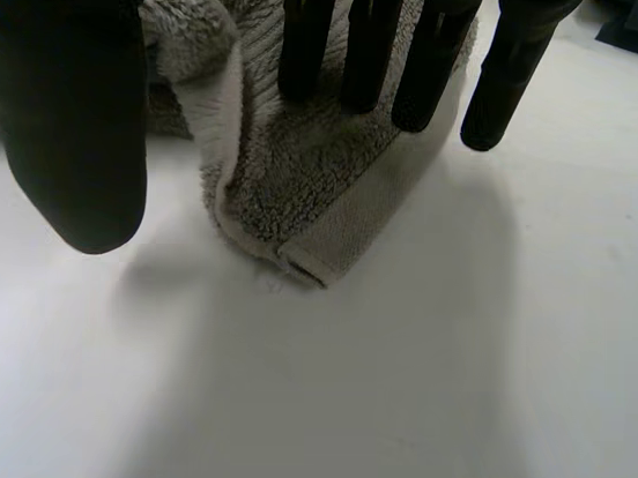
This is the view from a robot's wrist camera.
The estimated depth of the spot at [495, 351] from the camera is 12.5 cm.
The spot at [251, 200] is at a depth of 13.7 cm.
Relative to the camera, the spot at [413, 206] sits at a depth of 16.6 cm.
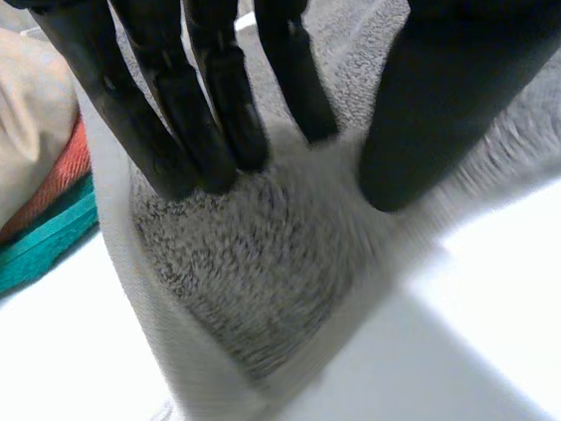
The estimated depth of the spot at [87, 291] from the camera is 19.2 cm.
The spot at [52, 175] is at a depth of 23.0 cm.
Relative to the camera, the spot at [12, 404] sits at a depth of 15.5 cm.
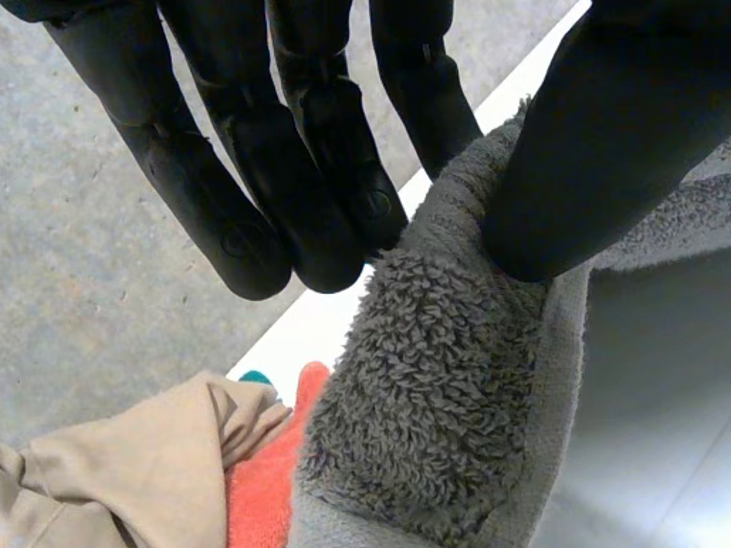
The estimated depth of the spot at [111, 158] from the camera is 60.1 cm.
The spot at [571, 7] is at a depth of 85.5 cm.
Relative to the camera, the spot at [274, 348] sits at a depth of 69.9 cm.
